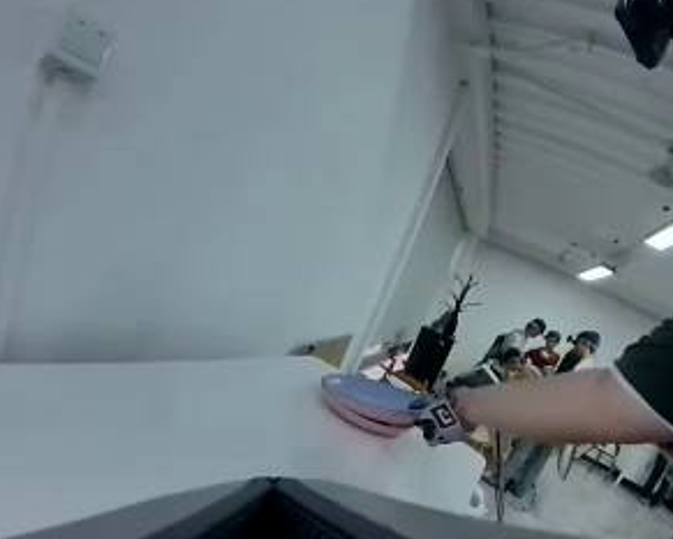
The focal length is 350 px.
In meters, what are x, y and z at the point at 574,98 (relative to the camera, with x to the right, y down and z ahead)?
(1.562, -1.123, 2.033)

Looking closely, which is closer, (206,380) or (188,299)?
(206,380)

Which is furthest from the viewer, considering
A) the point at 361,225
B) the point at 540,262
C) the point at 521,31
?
the point at 540,262

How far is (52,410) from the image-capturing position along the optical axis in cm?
35.7

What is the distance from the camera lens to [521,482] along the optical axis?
295.2 cm

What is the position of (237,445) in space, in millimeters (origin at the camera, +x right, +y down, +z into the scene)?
(-154, 283, 499)

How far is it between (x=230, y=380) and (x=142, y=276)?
0.953 ft

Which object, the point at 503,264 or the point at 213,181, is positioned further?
the point at 503,264

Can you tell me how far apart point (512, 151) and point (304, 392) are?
125.31 inches

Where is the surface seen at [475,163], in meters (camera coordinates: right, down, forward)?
(1.291, -0.990, 3.187)

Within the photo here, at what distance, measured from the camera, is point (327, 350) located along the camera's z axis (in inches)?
63.65

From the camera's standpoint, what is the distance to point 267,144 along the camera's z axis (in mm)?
839

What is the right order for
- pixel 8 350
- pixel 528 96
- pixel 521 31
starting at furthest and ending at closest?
pixel 528 96 > pixel 521 31 > pixel 8 350

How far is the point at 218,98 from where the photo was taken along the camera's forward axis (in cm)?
65.9

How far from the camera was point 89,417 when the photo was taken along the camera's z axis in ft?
1.271

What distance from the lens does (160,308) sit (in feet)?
2.332

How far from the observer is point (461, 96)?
7.014 feet

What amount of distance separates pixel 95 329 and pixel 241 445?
14.62 inches

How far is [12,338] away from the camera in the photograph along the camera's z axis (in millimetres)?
425

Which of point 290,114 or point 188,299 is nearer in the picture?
point 188,299

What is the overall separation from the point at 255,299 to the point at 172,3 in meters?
0.775

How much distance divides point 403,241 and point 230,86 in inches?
63.15

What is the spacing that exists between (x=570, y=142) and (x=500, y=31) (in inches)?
46.58
